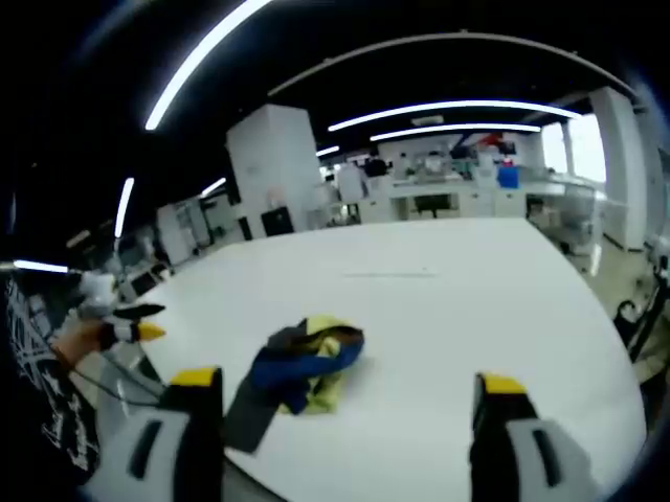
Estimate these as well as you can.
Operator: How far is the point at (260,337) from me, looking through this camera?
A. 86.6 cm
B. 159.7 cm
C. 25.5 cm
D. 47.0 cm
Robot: D.
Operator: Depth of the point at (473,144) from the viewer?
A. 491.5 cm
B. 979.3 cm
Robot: A.
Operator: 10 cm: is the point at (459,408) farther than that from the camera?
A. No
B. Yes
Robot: B.
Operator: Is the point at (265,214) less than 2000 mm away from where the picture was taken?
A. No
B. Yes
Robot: A.
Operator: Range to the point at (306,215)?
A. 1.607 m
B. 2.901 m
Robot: B.
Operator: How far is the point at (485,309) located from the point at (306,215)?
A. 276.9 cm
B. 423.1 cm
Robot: A.
